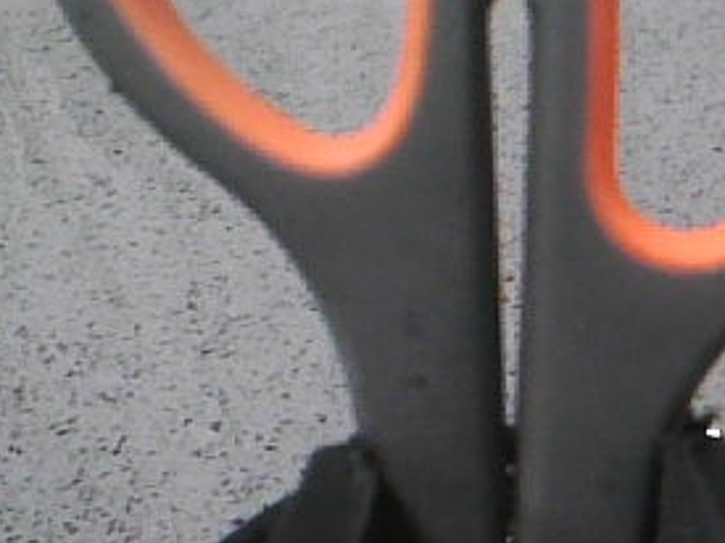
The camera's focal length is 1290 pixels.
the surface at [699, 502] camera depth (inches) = 3.8
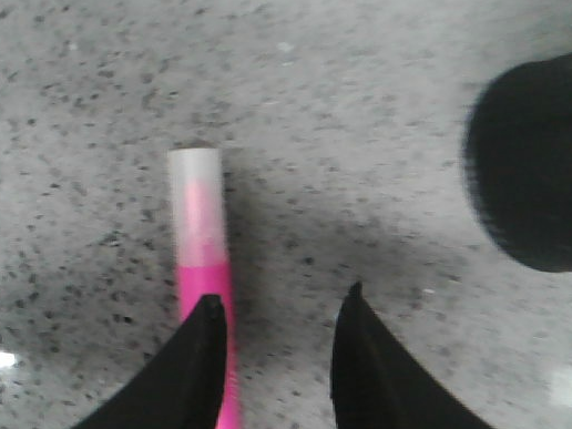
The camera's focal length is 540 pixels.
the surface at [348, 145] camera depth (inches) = 7.5
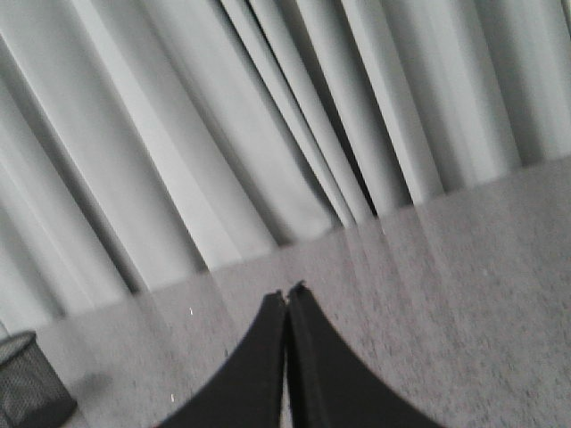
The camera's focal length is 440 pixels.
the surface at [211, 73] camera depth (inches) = 27.1
